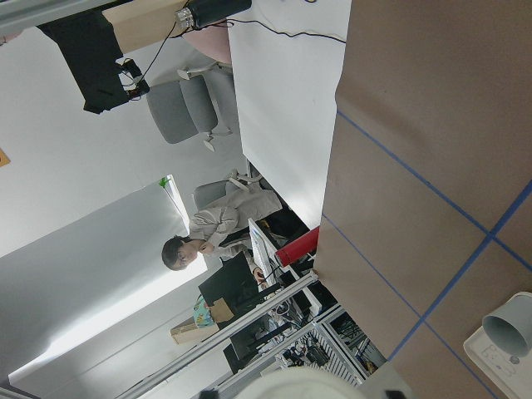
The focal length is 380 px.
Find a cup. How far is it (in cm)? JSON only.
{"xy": [510, 340], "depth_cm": 63.1}
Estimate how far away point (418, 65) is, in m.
0.61
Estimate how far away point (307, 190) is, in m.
1.45
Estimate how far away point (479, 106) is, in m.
0.56
